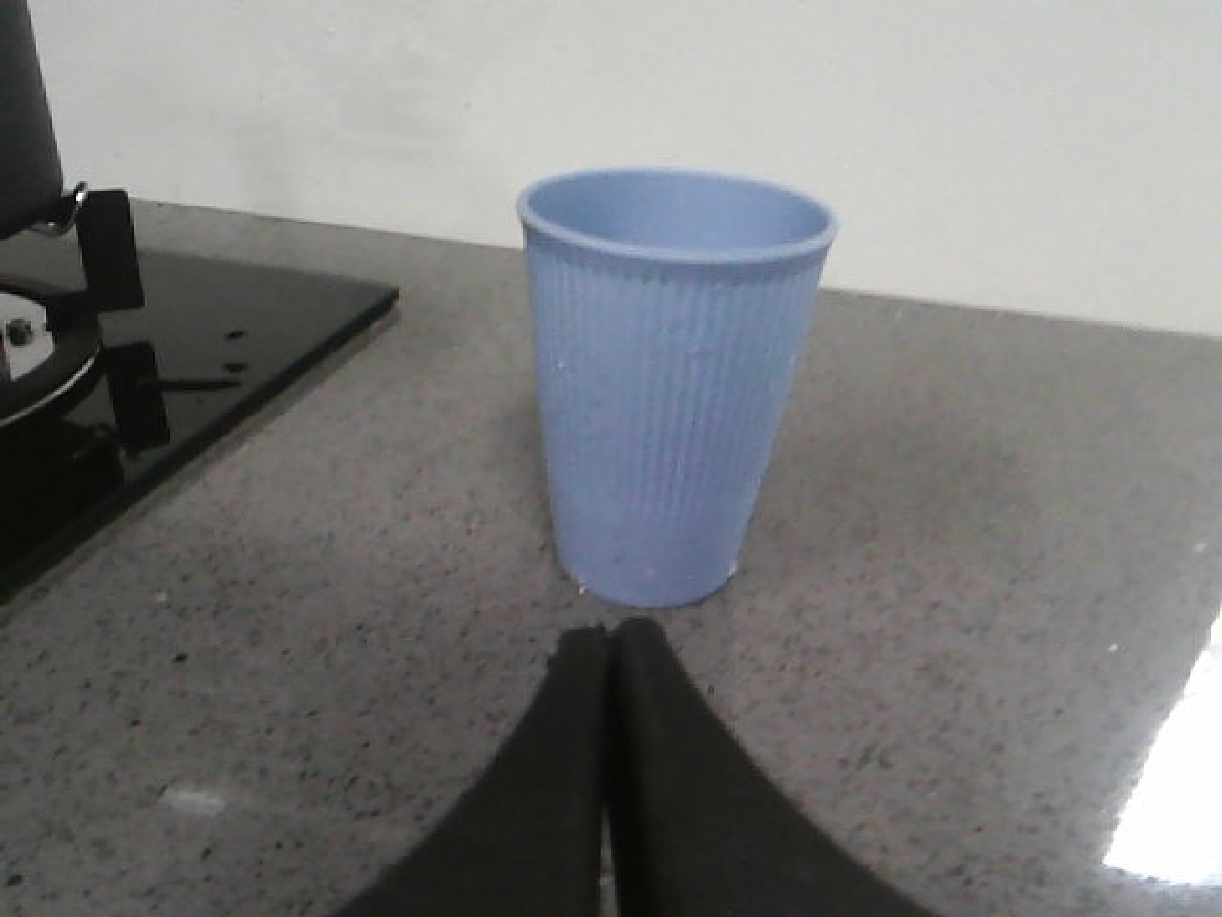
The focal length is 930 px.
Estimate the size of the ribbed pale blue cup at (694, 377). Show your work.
Actual size ≈ 12.1 cm
Opposite edges: (672, 170), (717, 589)
Apparent size = √((717 − 672)² + (589 − 170)²) = 421 px
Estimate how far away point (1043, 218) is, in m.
0.48
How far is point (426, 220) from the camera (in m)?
0.56
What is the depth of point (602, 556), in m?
0.26
